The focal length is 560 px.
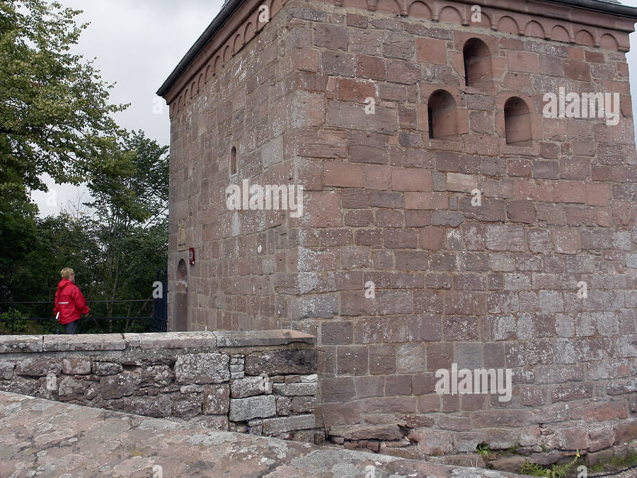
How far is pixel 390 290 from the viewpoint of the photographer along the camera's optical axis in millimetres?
6129

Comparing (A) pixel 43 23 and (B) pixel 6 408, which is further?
(A) pixel 43 23

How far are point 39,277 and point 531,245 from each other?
61.7ft

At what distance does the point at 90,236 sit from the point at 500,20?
1852 centimetres

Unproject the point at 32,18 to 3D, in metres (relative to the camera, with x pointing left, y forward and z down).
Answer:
(6.80, 12.75, -5.25)

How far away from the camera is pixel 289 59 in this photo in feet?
19.6

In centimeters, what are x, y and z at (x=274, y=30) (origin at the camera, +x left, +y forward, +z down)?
(49, 629, -234)

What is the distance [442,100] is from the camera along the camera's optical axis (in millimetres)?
6867

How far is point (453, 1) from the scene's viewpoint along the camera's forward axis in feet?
22.5

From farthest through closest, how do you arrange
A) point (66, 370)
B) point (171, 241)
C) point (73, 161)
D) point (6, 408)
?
point (73, 161)
point (171, 241)
point (66, 370)
point (6, 408)

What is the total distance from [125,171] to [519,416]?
9.94 meters

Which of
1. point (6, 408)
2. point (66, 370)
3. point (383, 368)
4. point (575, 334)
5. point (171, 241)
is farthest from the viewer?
point (171, 241)

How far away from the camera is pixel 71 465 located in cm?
163

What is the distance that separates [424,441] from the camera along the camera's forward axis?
6137 mm

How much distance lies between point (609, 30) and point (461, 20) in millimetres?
2417

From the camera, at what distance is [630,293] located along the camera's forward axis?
7747 millimetres

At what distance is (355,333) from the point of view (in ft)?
19.3

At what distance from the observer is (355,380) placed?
19.2 ft

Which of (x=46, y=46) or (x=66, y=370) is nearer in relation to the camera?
(x=66, y=370)

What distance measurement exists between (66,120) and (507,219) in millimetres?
9154

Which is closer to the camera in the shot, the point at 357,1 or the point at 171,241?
the point at 357,1

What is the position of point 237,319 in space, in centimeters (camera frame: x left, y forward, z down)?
(104, 713, 102)

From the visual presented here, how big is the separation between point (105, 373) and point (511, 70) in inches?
230
